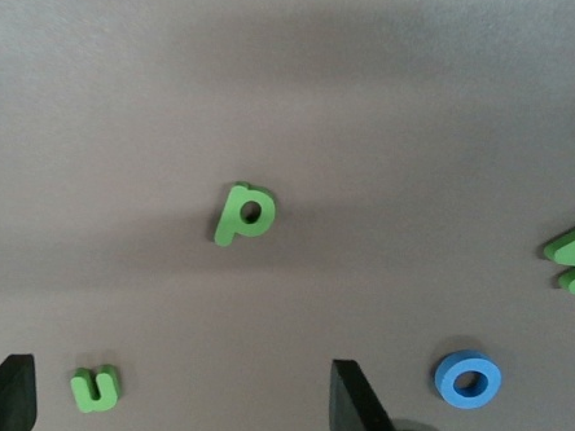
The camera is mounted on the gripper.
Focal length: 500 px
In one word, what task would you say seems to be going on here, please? Grasping
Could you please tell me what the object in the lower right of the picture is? A blue ring-shaped letter "o"
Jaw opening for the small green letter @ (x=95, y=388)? About 1.0 inches
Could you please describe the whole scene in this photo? A few brightly coloured letter-shaped pieces are spread out on a plain grey-brown surface. Green pieces lie near the middle, at the lower left and partly out of view at the right edge, and a blue ring-shaped piece lies at the lower right. Two dark gripper fingers show at the bottom of the picture.
